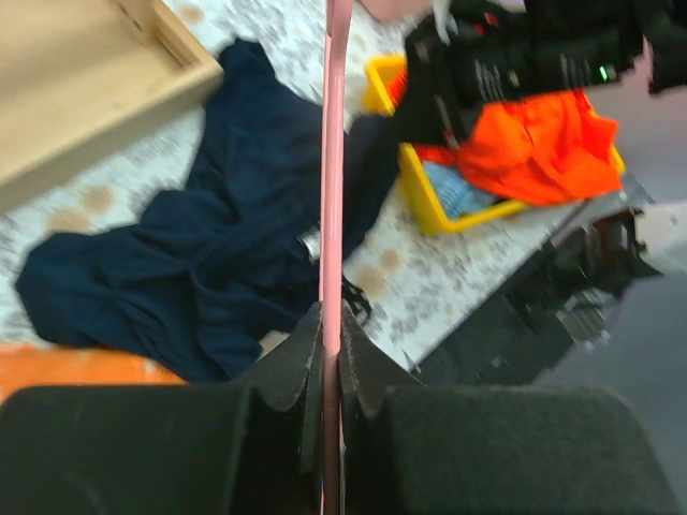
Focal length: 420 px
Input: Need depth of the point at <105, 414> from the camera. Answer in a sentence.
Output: The camera sees the point at <105, 414> at a depth of 3.2 centimetres.
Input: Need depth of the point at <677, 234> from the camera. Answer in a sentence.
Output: The camera sees the point at <677, 234> at a depth of 43.1 centimetres.
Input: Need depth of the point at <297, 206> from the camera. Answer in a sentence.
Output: The camera sees the point at <297, 206> at a depth of 44.5 centimetres.
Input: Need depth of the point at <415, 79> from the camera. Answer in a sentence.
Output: The camera sees the point at <415, 79> at a depth of 34.0 centimetres.
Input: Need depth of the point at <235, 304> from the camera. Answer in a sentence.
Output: The camera sees the point at <235, 304> at a depth of 36.1 centimetres.
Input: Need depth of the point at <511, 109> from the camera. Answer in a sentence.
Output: The camera sees the point at <511, 109> at a depth of 50.7 centimetres.
